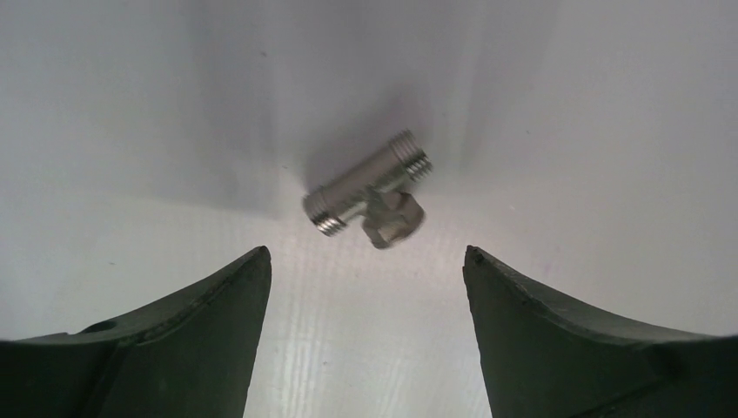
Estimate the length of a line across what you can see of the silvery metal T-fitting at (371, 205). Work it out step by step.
Physical size ≈ 5.3 cm
Edges: (327, 235), (431, 166)
Size in pixels = √((431 - 327)² + (235 - 166)²) = 125 px
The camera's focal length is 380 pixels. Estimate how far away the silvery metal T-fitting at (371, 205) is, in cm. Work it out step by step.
Depth = focal length · physical size / size in pixels = 380 · 5.3 / 125 = 16.1 cm
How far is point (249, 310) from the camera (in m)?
0.121
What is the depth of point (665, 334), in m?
0.063
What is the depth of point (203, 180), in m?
0.153
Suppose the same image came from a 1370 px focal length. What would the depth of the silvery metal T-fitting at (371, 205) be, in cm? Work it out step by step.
Depth = focal length · physical size / size in pixels = 1370 · 5.3 / 125 = 58.1 cm
